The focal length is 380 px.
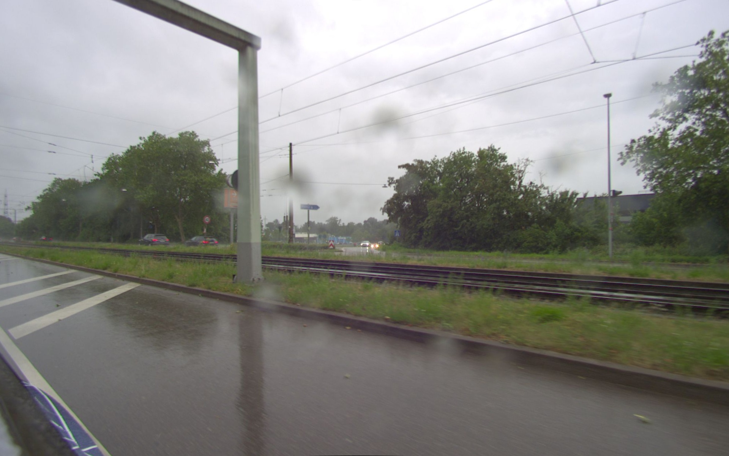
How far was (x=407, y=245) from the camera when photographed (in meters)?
51.0

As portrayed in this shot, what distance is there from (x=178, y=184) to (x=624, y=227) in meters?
58.4

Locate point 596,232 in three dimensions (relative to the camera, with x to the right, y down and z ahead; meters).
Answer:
(20.33, 0.50, 32.38)

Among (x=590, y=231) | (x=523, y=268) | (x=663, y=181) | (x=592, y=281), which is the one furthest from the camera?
(x=590, y=231)

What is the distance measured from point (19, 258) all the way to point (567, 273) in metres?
33.3

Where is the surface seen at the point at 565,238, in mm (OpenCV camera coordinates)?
(18185, 964, 33361)

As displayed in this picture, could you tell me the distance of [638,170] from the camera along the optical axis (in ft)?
91.2

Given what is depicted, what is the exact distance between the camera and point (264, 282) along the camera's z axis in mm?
9336

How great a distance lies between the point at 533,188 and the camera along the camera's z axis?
40595 millimetres

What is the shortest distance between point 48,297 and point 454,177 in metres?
37.4

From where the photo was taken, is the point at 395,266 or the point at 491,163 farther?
the point at 491,163

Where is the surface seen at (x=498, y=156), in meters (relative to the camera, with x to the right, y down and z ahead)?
(15.71, -7.64, 42.57)

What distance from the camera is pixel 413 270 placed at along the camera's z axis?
14940 millimetres

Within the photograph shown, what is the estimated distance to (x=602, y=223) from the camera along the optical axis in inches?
1390

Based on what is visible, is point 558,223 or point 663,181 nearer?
point 663,181

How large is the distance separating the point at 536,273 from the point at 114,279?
13857mm

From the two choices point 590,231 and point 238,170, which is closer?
point 238,170

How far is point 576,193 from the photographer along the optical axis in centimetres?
3571

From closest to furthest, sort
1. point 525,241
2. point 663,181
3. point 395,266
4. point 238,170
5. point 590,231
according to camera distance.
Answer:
point 238,170 → point 395,266 → point 663,181 → point 590,231 → point 525,241

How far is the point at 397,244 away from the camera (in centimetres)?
5975

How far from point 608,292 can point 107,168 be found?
89363 millimetres

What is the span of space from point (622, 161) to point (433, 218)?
19307mm

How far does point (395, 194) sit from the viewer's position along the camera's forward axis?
160 feet
